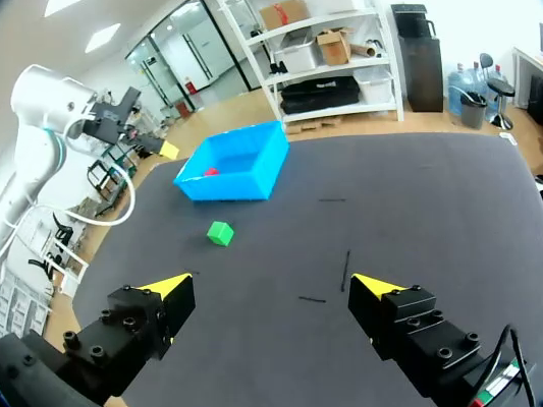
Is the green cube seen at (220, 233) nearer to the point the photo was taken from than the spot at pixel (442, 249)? nope
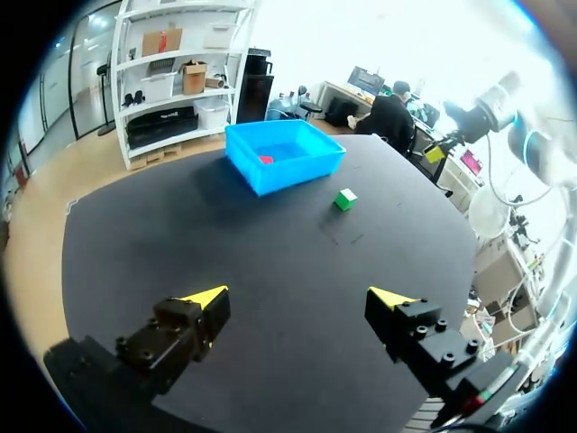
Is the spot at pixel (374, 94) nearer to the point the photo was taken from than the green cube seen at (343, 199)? nope
